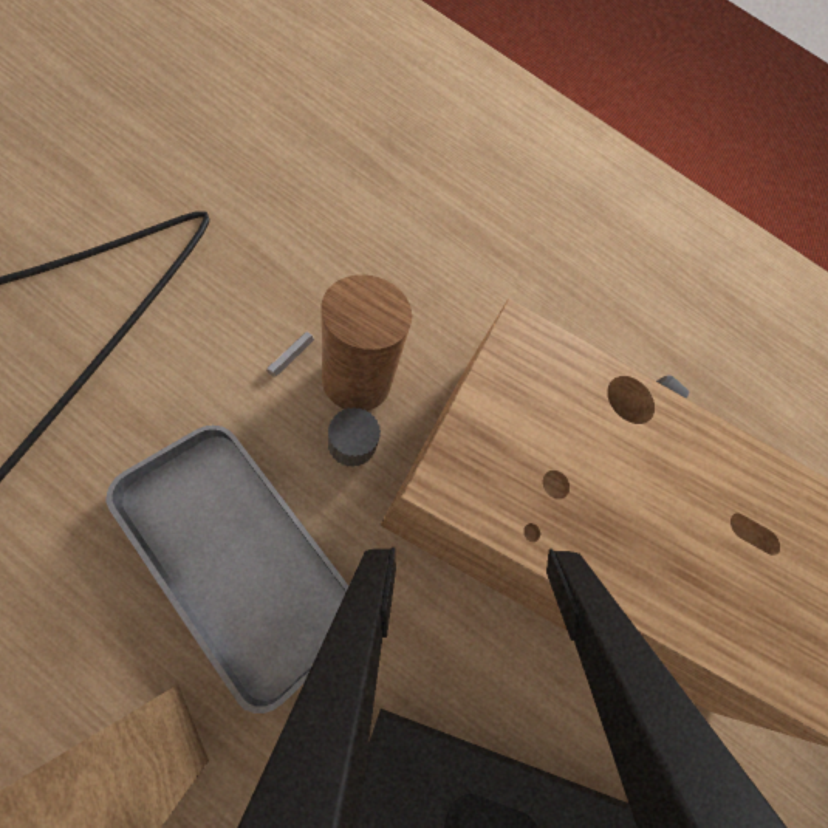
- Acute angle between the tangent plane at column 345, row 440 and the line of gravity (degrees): 90
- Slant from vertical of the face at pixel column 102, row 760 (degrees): 0
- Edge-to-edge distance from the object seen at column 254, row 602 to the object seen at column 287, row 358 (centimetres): 3.7
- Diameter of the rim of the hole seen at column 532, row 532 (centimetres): 0.7
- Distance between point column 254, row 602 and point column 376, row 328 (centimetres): 12.5
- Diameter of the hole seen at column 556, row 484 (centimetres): 1.1
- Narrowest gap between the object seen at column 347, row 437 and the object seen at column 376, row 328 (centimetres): 0.6
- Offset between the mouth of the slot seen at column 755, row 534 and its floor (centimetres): 0.8
